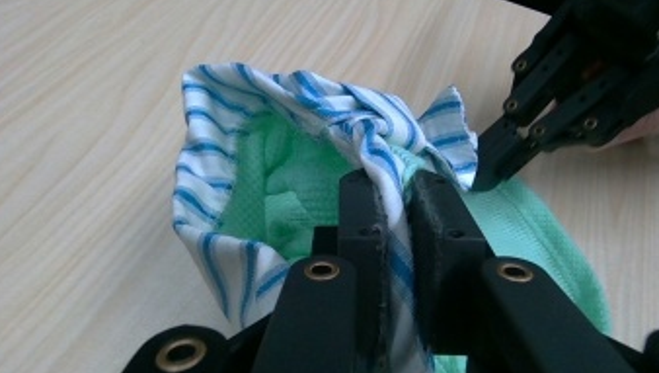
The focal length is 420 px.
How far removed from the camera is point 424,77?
29.6 cm

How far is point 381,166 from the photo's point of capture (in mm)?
97

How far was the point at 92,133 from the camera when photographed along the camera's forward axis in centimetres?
24.1

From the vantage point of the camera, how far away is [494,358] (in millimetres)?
66

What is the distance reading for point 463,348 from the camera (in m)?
0.080

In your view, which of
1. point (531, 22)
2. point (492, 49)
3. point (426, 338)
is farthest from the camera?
point (531, 22)

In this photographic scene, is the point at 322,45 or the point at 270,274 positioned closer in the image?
the point at 270,274

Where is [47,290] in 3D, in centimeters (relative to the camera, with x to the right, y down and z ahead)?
(-12.2, 4.5, 19.1)

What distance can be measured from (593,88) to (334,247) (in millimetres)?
164

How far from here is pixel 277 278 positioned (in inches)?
4.08

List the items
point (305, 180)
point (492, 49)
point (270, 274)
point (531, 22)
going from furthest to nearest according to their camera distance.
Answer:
1. point (531, 22)
2. point (492, 49)
3. point (305, 180)
4. point (270, 274)

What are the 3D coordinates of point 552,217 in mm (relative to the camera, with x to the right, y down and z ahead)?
(123, 17, 226)

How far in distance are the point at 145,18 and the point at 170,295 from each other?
8.24 inches

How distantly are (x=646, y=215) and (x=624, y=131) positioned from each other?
0.263 ft

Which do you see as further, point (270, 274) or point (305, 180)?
point (305, 180)

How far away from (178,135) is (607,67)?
0.227m

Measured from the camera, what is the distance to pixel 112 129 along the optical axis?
9.62 inches

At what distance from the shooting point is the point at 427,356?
0.282 feet

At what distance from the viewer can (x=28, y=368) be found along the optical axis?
173 mm

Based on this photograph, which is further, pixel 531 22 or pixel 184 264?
pixel 531 22

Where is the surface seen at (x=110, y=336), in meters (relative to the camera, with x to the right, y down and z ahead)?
(-0.091, 0.062, 0.182)

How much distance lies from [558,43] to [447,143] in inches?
5.00

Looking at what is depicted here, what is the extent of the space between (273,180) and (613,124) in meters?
0.152
